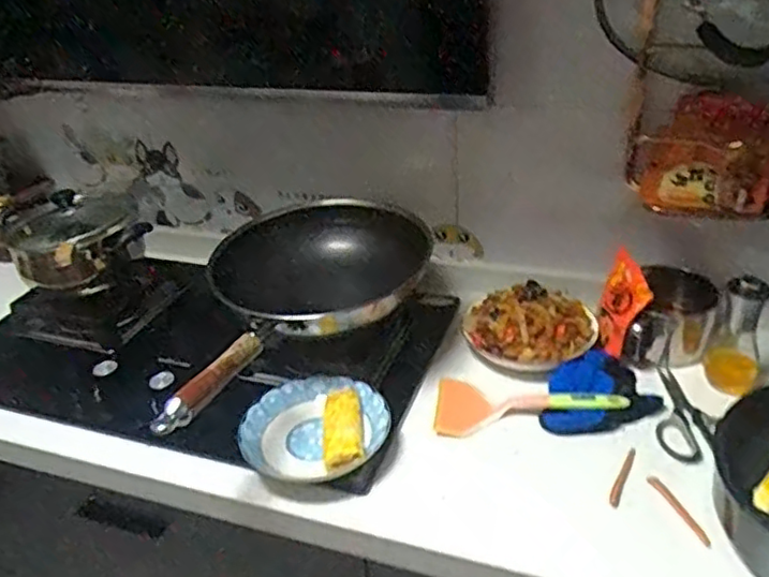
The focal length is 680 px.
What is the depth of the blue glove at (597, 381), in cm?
90.7
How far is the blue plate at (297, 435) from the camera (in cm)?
89.5
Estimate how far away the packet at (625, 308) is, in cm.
96.7
